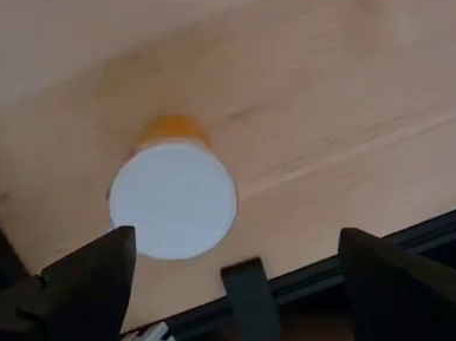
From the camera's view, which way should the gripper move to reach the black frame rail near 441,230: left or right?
right
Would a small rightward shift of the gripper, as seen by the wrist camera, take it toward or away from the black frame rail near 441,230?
toward
